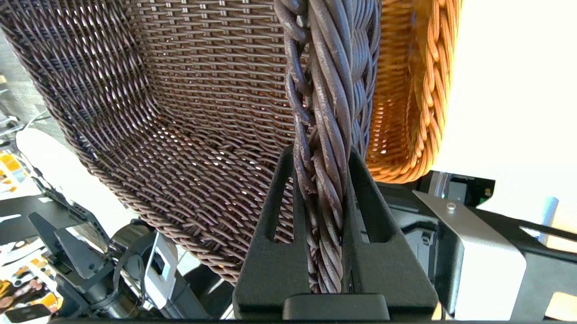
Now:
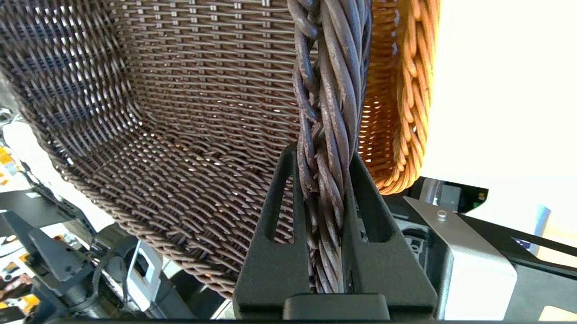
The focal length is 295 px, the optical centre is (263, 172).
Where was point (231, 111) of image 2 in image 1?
[243, 105]
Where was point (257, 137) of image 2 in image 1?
[269, 131]
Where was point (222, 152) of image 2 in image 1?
[235, 145]
